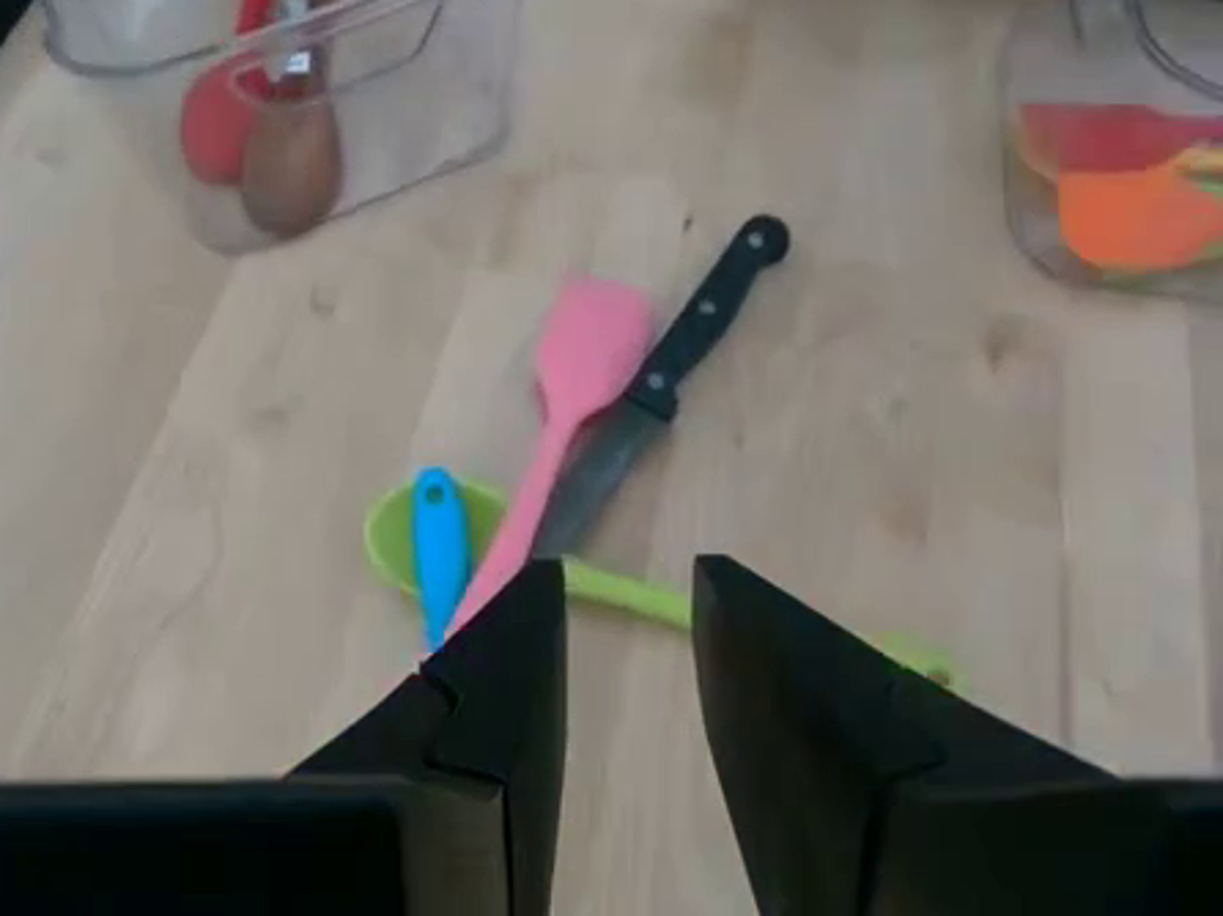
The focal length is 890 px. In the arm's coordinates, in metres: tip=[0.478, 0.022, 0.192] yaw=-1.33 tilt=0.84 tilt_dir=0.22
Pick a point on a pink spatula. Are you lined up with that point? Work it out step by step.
Pink spatula: pixel (568, 399)
Spot straight below the gripper: (561, 779)
Gap right in the image ~ 0.004 m
Gap up in the image ~ 0.128 m
Image right, in the arm's axes = (cos(yaw), sin(yaw)) = (cos(-1.33), sin(-1.33)) = (0.238, -0.971)
Image up, in the arm's axes = (-sin(yaw), cos(yaw)) = (0.971, 0.238)
Move = gap right * image right + gap up * image up = 0.004 * (0.238, -0.971) + 0.128 * (0.971, 0.238) = (0.125, 0.027) m
New position = tip + move = (0.478, 0.022) + (0.125, 0.027) = (0.603, 0.049) m
Length of the move = sqrt(0.125**2 + 0.027**2) = 0.128 m
Lined up (within 0.02 m)? 0.128 >= 0.02, so no
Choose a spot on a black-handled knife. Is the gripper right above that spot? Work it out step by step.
Black-handled knife: pixel (675, 379)
Spot straight below the gripper: (561, 779)
Gap right in the image ~ 0.042 m
Gap up in the image ~ 0.133 m
Image right, in the arm's axes = (cos(yaw), sin(yaw)) = (cos(-1.33), sin(-1.33)) = (0.238, -0.971)
Image up, in the arm's axes = (-sin(yaw), cos(yaw)) = (0.971, 0.238)
Move = gap right * image right + gap up * image up = 0.042 * (0.238, -0.971) + 0.133 * (0.971, 0.238) = (0.139, -0.009) m
New position = tip + move = (0.478, 0.022) + (0.139, -0.009) = (0.617, 0.013) m
Length of the move = sqrt(0.139**2 + (-0.009)**2) = 0.139 m
Lined up (within 0.02 m)? 0.139 >= 0.02, so no
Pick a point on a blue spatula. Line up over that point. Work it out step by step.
Blue spatula: pixel (437, 547)
Spot straight below the gripper: (561, 779)
Gap right in the image ~ -0.040 m
Gap up in the image ~ 0.068 m
Image right, in the arm's axes = (cos(yaw), sin(yaw)) = (cos(-1.33), sin(-1.33)) = (0.238, -0.971)
Image up, in the arm's axes = (-sin(yaw), cos(yaw)) = (0.971, 0.238)
Move = gap right * image right + gap up * image up = -0.040 * (0.238, -0.971) + 0.068 * (0.971, 0.238) = (0.057, 0.055) m
New position = tip + move = (0.478, 0.022) + (0.057, 0.055) = (0.535, 0.077) m
Length of the move = sqrt(0.057**2 + 0.055**2) = 0.079 m
Lined up already (within 0.02 m)? 0.079 >= 0.02, so no
